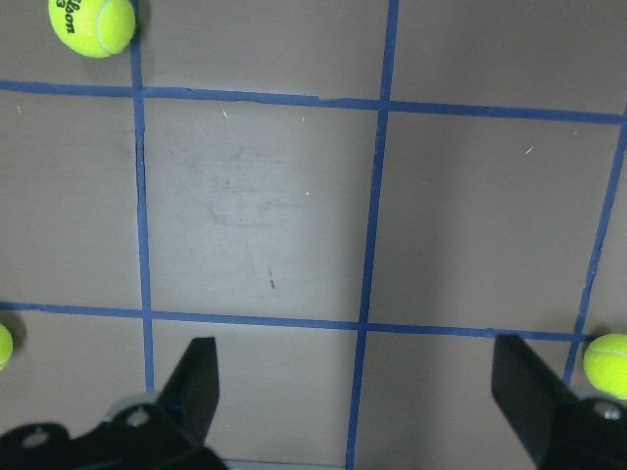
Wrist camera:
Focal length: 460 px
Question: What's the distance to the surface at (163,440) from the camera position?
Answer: Approximately 9.1 cm.

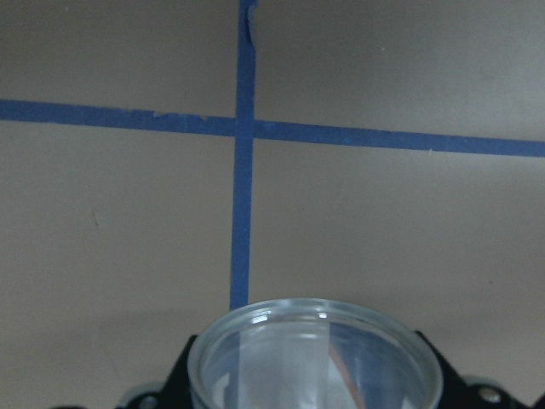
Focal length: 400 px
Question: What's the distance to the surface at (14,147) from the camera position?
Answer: Approximately 18.7 cm.

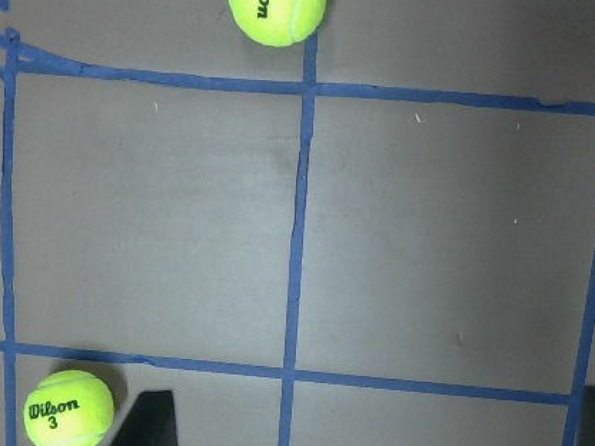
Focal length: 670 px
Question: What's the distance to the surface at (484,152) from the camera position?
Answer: Approximately 51.1 cm.

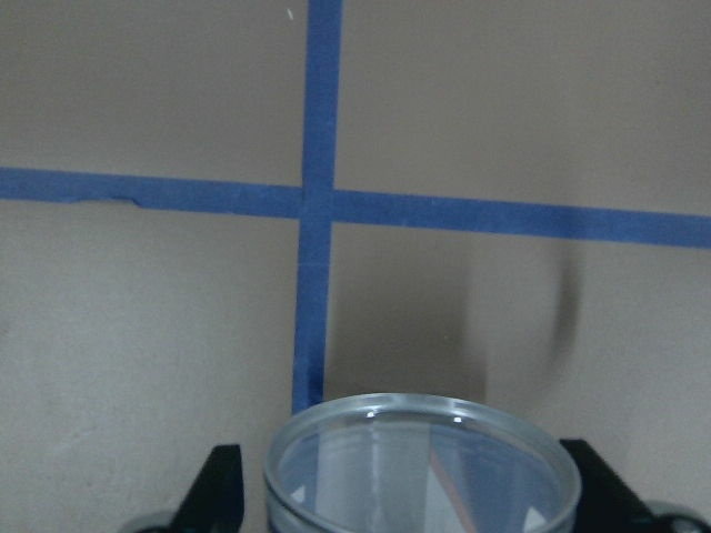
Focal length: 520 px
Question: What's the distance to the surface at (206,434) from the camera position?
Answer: Approximately 17.4 cm.

